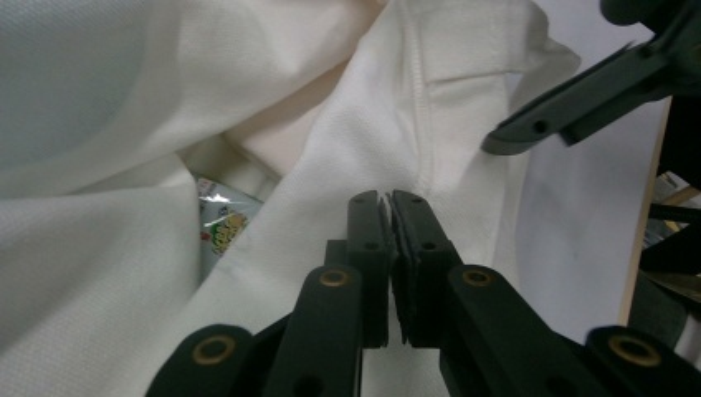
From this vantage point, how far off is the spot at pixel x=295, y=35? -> I'd say 157 millimeters.
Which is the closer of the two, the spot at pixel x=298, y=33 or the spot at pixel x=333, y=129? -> the spot at pixel x=333, y=129
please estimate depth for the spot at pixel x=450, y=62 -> Approximately 155 millimeters.
